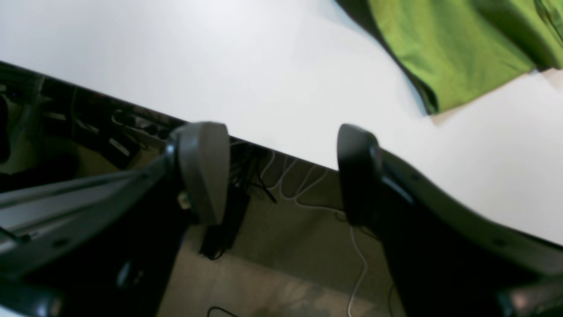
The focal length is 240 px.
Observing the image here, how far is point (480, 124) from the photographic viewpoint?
16.3cm

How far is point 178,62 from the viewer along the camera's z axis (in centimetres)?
16.5

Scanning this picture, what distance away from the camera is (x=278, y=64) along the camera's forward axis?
6.43 inches

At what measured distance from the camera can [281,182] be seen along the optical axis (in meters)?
0.92

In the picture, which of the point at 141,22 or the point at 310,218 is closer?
the point at 141,22

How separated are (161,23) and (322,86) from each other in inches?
4.61

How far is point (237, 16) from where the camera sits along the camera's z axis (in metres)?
0.16

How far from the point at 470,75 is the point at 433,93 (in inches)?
1.06

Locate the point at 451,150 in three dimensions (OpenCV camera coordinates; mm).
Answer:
(116, -6, 165)

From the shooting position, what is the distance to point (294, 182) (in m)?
0.92

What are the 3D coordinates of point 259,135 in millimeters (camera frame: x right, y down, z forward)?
(-16, -16, 168)

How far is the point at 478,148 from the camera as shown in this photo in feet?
0.54

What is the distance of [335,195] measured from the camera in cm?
92.2

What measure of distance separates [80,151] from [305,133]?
1067 mm

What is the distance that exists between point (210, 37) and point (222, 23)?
0.040 ft

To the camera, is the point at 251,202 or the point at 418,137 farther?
the point at 251,202

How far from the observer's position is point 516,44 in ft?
0.52

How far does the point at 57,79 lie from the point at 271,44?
15.5cm

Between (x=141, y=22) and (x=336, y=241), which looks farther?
(x=336, y=241)

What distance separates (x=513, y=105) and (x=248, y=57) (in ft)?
0.60

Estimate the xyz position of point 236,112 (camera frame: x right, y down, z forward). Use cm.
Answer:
(-3.2, -3.2, 16.7)
